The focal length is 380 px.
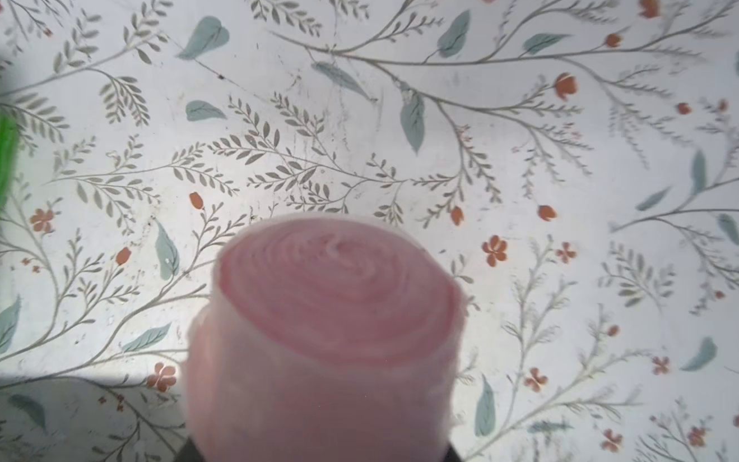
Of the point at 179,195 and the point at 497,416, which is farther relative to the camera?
the point at 497,416

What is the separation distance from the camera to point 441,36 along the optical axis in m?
0.228

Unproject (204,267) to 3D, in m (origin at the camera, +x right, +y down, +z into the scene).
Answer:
(-0.096, 0.019, 0.208)

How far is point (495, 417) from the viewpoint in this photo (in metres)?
0.251

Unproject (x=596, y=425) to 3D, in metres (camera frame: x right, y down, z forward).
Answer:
(0.139, 0.112, 0.266)

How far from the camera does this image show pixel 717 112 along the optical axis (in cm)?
27.0

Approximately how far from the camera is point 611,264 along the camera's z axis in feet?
0.857

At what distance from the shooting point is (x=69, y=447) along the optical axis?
199 mm

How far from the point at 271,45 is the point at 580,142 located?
0.198 metres

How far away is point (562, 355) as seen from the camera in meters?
0.258

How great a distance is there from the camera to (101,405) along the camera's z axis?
20.1 centimetres

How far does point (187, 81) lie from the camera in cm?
19.9

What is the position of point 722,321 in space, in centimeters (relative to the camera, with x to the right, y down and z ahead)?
(22.4, 5.2, 28.0)

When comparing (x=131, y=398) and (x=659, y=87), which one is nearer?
(x=131, y=398)

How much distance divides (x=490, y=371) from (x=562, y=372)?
1.85 inches

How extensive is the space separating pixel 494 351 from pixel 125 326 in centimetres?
21.8

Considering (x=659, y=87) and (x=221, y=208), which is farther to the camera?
(x=659, y=87)

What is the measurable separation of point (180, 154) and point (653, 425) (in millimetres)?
333

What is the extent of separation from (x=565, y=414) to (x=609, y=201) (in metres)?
0.127

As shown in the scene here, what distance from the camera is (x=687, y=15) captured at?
0.856 ft

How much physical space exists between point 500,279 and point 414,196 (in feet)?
0.236
